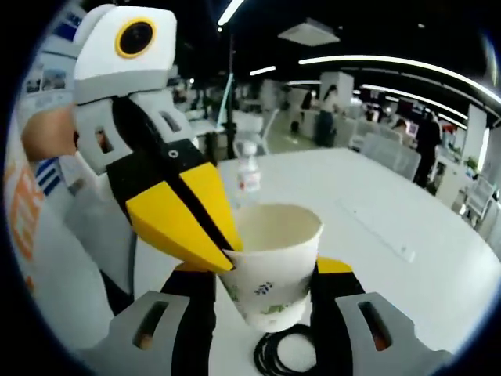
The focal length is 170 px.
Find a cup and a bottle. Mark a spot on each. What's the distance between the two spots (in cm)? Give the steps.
Cup: pixel (267, 286), depth ≈ 6.9 cm
Bottle: pixel (247, 174), depth ≈ 38.5 cm
Gap in the image plane ≈ 7.7 cm
Depth gap = 38.5 − 6.9 = 31.6 cm
Total distance = √(gap in the image plane² + depth gap²) = √(7.7² + 31.6²) = 32.5 cm
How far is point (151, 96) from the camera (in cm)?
8.7
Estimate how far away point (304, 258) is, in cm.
7.0
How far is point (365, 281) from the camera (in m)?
0.239
